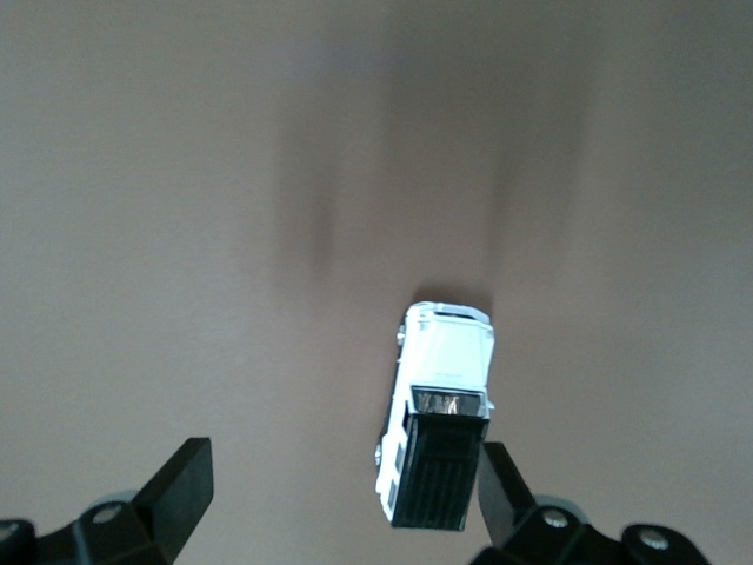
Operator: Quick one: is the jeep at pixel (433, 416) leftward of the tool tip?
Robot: no
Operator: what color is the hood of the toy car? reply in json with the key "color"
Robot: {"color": "white"}
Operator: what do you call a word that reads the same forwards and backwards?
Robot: a palindrome
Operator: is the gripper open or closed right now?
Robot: it's open
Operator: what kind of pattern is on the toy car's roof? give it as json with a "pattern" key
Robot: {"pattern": "ridged lines"}
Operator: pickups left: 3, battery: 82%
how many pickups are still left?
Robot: there are 3 pickups left.
